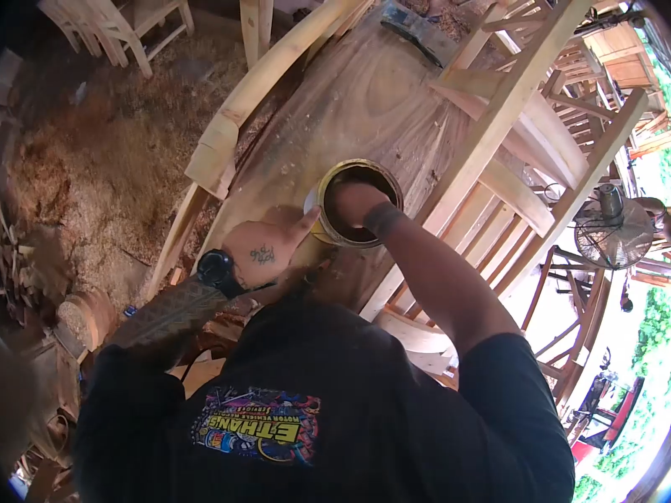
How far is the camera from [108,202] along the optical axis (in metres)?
0.840

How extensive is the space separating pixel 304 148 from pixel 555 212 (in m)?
0.656

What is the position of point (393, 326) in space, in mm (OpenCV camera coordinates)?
(141, 183, 604)

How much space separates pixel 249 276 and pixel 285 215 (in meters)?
0.300

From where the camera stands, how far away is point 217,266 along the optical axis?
30.0 cm

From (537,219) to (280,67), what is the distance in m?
0.591

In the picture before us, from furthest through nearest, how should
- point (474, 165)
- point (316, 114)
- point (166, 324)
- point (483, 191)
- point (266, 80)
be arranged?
1. point (316, 114)
2. point (483, 191)
3. point (474, 165)
4. point (266, 80)
5. point (166, 324)

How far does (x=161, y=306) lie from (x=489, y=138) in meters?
0.590

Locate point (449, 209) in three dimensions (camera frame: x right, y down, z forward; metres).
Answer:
(0.219, -0.082, 0.461)

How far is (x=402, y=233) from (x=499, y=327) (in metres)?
0.197

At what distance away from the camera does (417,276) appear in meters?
0.364

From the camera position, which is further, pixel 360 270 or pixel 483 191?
pixel 360 270

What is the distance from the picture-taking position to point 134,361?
24.3 cm

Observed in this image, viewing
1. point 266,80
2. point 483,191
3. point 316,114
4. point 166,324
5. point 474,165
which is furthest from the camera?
point 316,114

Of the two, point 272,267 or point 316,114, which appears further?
point 316,114

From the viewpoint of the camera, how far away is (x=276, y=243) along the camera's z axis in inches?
13.89

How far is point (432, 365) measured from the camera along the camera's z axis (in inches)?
28.44

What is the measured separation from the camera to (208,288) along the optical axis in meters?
0.298

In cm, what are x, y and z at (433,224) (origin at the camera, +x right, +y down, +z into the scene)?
(18.8, -5.3, 47.5)

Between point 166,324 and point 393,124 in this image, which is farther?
point 393,124

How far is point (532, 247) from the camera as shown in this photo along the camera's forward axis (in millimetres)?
508

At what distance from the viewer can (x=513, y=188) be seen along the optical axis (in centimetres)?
41.1

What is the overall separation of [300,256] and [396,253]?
28.1cm
